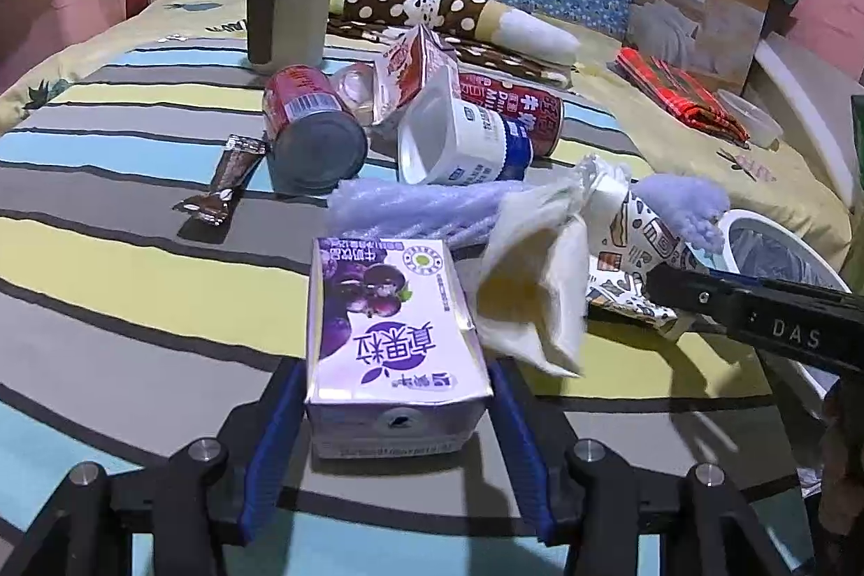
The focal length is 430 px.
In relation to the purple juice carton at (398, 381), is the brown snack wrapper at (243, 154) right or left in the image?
left
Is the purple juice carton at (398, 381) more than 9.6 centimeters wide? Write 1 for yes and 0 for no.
0
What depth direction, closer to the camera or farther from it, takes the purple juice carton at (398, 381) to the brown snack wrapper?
farther
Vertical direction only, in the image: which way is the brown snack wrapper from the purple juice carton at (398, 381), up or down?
up
